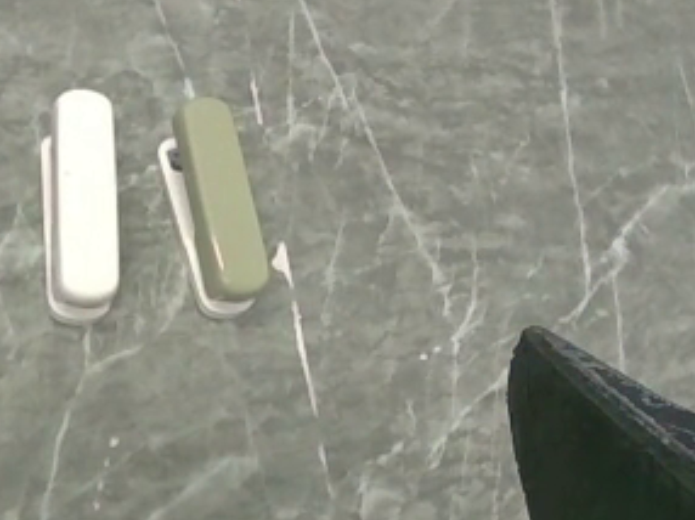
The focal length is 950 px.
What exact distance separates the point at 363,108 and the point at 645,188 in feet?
0.681

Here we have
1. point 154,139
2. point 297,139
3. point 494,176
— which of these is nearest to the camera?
point 154,139

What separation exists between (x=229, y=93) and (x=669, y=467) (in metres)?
0.484

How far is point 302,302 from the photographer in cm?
50.2

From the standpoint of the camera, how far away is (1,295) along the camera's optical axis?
43.6cm

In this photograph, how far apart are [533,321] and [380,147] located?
0.137 metres

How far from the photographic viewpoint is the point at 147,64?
1.764 feet

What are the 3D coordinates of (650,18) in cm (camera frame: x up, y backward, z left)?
(19.1, -76.1, -23.7)

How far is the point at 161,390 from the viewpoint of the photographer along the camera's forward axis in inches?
17.57

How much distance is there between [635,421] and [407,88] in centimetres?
52.2

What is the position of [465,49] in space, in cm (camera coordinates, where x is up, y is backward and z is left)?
(14.4, -65.3, -7.9)

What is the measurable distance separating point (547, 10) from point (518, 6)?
0.026 metres

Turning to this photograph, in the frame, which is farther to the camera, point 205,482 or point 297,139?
point 297,139

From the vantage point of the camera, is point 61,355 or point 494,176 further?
point 494,176

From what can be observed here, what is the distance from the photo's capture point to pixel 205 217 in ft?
1.490

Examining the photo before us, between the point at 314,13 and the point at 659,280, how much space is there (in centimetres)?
27.8

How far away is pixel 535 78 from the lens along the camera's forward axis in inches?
26.29

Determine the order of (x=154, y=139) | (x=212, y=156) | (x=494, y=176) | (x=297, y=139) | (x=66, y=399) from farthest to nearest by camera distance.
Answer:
(x=494, y=176), (x=297, y=139), (x=154, y=139), (x=212, y=156), (x=66, y=399)

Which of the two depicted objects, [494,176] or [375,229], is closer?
[375,229]

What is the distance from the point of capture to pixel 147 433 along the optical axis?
0.433 metres

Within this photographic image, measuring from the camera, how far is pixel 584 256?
23.70 inches

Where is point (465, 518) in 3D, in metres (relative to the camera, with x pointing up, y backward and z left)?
(-0.127, -0.479, -0.057)

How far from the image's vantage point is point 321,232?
0.529 metres
